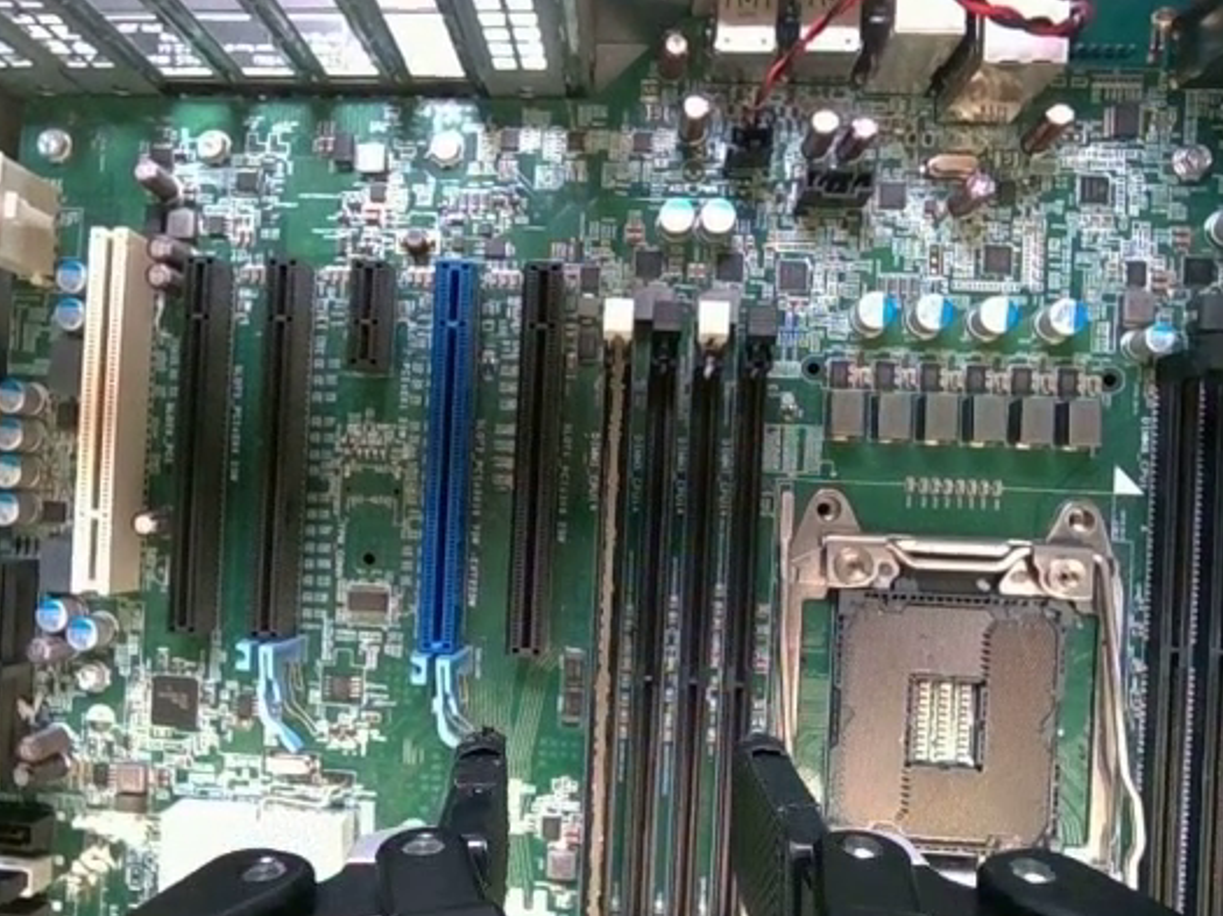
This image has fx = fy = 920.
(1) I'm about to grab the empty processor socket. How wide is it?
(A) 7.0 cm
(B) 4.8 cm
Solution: B
